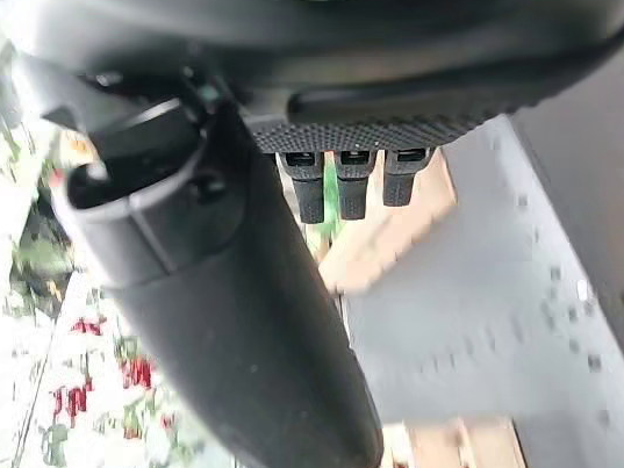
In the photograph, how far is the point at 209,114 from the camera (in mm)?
52

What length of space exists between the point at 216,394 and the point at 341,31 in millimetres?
62

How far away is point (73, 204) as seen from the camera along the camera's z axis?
0.051m

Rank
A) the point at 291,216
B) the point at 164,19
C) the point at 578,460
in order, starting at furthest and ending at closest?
the point at 578,460 → the point at 291,216 → the point at 164,19

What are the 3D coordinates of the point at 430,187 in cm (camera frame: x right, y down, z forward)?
(16.5, -6.7, 50.7)

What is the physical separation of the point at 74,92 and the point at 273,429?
6.7 cm

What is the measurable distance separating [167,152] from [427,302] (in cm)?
60.4

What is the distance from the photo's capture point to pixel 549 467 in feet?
1.176

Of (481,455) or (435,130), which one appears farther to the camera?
(481,455)

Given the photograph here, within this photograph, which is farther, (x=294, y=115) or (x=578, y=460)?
(x=578, y=460)

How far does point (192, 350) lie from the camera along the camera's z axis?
6.1 centimetres

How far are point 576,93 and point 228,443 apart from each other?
578mm

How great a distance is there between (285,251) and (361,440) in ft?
0.164

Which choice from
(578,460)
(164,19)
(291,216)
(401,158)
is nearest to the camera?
(164,19)

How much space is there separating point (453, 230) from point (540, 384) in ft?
0.775

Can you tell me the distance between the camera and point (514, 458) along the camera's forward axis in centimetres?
36.3

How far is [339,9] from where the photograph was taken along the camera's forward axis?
0.136 ft

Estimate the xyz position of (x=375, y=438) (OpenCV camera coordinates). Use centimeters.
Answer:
(1.5, 5.0, 8.6)

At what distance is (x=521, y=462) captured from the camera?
0.361 m

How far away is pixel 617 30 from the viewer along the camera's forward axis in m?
0.046

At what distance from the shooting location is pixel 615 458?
0.301 m

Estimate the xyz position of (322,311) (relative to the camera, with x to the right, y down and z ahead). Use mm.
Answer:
(2, 16, 73)

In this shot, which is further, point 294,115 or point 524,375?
point 524,375
